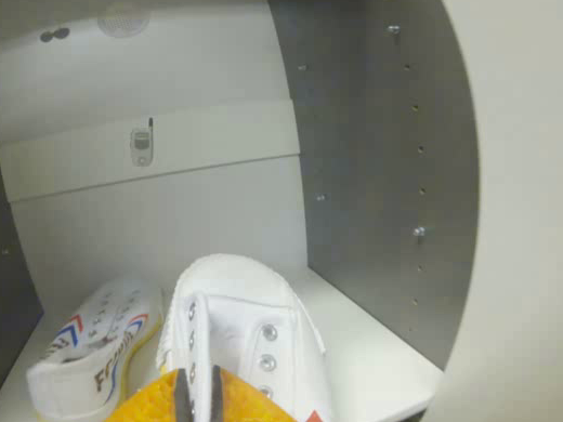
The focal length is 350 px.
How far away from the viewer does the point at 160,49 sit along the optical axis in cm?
34.9

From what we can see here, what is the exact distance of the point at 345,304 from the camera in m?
0.353

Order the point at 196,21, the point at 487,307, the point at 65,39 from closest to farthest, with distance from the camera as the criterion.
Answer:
the point at 487,307 < the point at 65,39 < the point at 196,21

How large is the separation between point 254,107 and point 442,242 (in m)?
0.275

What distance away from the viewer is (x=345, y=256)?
0.360m

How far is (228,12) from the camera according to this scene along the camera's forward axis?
0.369 meters

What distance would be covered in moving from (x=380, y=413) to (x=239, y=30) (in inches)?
17.82

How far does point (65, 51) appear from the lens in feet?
1.015

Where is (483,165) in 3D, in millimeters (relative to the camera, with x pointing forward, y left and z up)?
(166, -109, 29)

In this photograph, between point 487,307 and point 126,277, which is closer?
point 487,307

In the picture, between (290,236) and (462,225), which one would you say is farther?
(290,236)

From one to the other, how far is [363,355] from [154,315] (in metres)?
0.189

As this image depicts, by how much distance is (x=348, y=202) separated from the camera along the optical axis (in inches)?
13.29

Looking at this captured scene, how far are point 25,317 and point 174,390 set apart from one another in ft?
0.979

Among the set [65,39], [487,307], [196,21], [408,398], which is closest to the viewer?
[487,307]

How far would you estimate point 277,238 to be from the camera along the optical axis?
438mm

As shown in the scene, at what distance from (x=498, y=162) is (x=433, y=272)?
0.105 metres

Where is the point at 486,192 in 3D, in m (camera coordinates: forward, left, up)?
(0.167, -0.111, 0.013)

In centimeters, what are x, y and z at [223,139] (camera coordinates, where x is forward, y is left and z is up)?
(39.1, 6.3, 9.4)

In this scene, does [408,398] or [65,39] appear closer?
[408,398]

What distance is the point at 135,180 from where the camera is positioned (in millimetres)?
366

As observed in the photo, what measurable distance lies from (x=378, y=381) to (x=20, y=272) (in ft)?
1.236

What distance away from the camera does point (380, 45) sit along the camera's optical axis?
0.225 m
